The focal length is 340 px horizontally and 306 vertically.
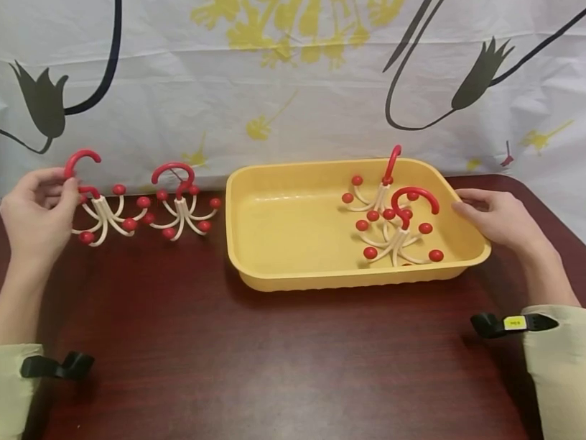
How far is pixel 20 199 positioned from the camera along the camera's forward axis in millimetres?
340

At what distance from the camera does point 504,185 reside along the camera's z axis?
695mm

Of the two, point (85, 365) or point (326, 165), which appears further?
point (326, 165)

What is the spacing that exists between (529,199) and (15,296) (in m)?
0.79

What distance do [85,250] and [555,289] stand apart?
24.08 inches

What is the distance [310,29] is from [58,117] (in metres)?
0.35

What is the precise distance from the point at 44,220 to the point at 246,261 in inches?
10.40

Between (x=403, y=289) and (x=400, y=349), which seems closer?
(x=400, y=349)

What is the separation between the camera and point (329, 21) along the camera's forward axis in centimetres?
42.1

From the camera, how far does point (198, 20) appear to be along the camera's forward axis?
1.280ft

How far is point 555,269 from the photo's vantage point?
406 millimetres

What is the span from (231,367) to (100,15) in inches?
18.30

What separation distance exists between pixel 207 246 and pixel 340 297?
0.22 meters

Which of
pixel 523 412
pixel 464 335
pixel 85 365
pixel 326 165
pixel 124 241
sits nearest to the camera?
pixel 85 365

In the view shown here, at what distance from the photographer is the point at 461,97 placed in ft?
1.75

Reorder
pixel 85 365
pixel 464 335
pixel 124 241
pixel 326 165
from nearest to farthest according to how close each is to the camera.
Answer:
pixel 85 365 → pixel 464 335 → pixel 124 241 → pixel 326 165

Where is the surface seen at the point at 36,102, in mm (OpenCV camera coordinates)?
(-322, -164, 404)

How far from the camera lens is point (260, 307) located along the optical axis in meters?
0.47

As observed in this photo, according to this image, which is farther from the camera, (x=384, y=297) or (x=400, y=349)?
(x=384, y=297)

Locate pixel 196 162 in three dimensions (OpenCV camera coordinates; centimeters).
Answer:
(-15.9, -10.4, 55.3)

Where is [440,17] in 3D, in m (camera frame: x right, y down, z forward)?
(0.182, -0.278, 0.437)

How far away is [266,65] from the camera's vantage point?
0.44 meters

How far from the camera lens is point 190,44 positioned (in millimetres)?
406
